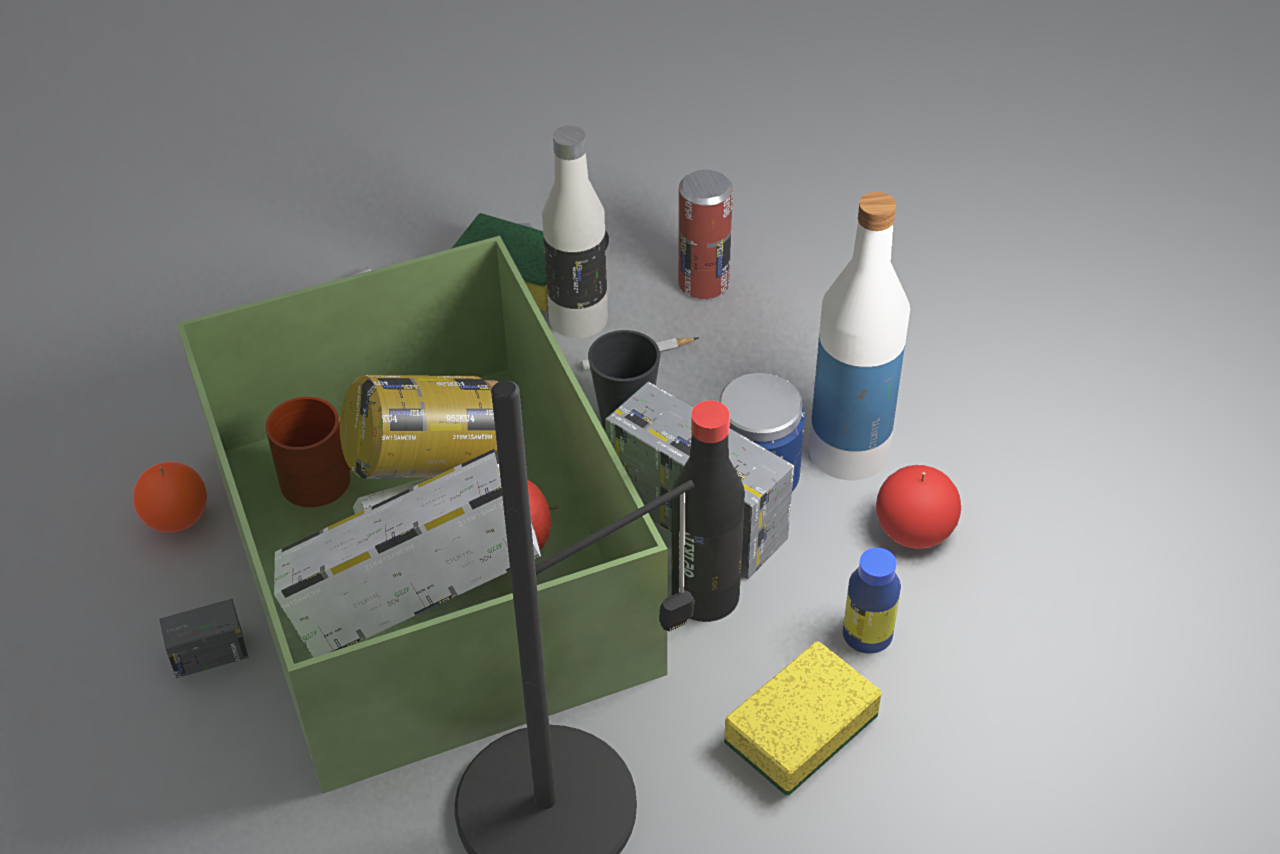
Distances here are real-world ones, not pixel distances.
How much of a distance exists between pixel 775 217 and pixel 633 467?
44.2cm

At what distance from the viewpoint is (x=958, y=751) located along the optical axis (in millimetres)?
1409

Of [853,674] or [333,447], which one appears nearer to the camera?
[853,674]

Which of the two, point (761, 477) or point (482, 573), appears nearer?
point (482, 573)

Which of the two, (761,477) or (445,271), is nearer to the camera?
(761,477)

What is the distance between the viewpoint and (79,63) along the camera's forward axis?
2.074 metres

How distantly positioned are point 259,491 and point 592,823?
47.6cm

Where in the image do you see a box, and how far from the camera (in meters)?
[203, 638], 1.441 meters

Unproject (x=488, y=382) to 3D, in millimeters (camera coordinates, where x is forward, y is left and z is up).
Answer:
(1492, 131, 38)

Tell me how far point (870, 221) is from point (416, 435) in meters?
0.412

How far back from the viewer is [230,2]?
2.159m

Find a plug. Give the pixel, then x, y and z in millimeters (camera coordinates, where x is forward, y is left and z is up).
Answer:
(676, 610), at (1263, -27, -134)

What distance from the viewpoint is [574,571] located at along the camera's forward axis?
1.536 meters

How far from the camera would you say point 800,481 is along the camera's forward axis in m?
1.609

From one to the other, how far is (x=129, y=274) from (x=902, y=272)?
31.90 inches

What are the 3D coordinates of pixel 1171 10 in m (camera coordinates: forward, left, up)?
(2.124, -0.653, 0.512)

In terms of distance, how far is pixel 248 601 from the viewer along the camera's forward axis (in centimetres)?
152.1

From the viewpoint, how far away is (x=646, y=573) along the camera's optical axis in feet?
4.430

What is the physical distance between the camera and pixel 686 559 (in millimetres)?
1446
